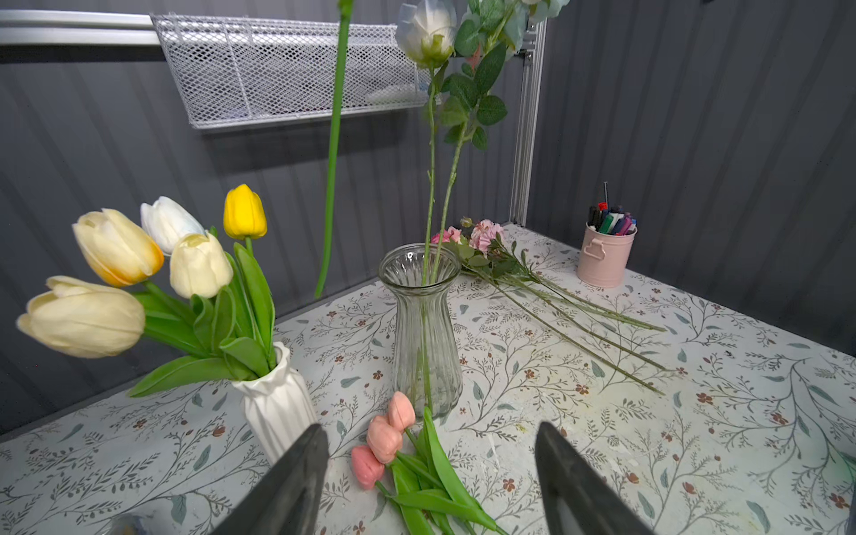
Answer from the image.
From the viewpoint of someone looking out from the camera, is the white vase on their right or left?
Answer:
left
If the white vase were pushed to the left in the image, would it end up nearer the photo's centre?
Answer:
no
